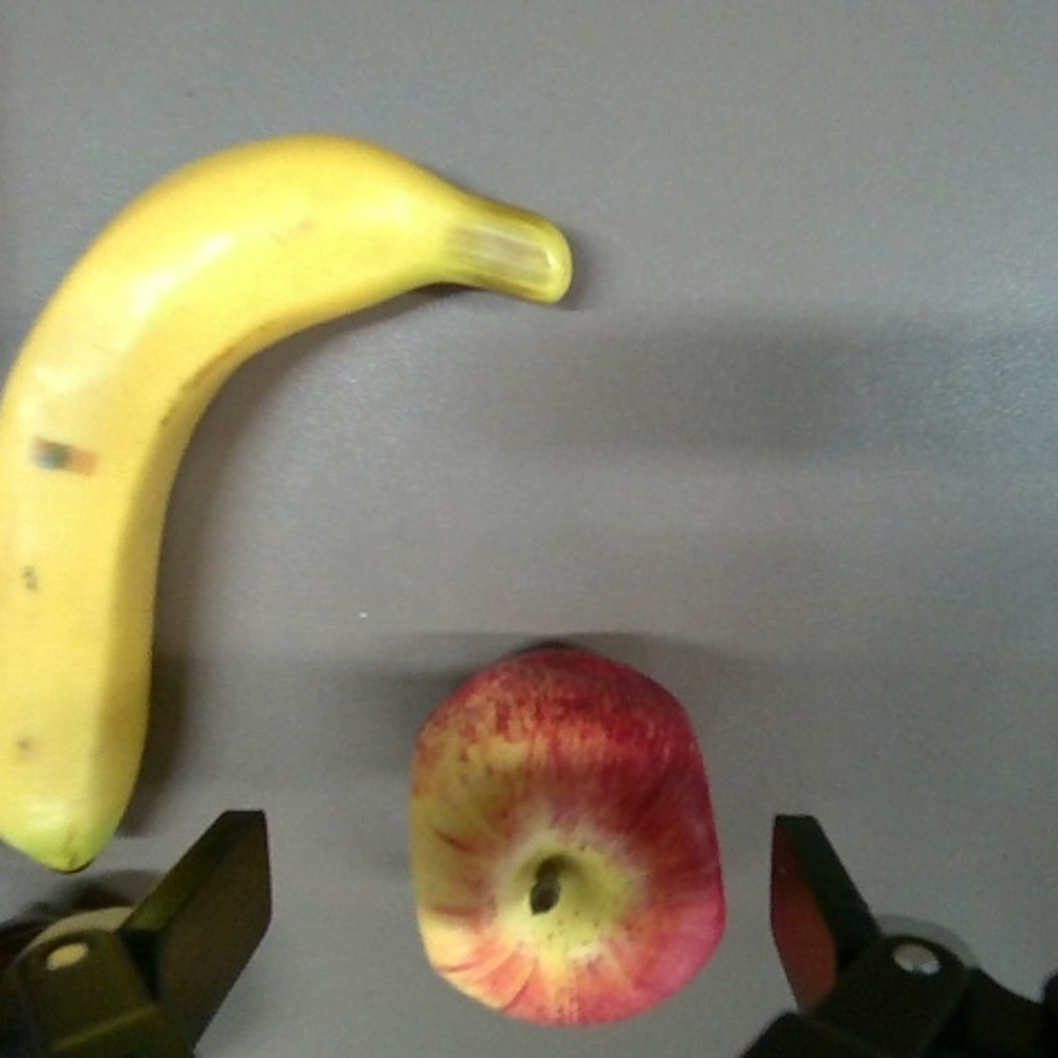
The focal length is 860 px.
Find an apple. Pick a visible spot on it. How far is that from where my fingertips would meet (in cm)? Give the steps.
Where the fingertips would meet: pixel (519, 861), depth ~ 16.4 cm
Apple: pixel (563, 838), depth ~ 15.8 cm
Forward = object depth - fingertip depth = 15.8 - 16.4 = -0.6 cm
Right of the fingertips ~ 0.8 cm
Down from the fingertips ~ -0.7 cm
Total distance = sqrt(forward**2 + right**2 + down**2) = sqrt((-0.6)**2 + 0.8**2 + (-0.7)**2) = 1.2 cm
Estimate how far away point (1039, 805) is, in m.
0.22
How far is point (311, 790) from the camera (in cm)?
22.3
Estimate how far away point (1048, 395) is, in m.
0.20
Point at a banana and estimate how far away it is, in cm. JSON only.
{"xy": [274, 236], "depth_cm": 16.5}
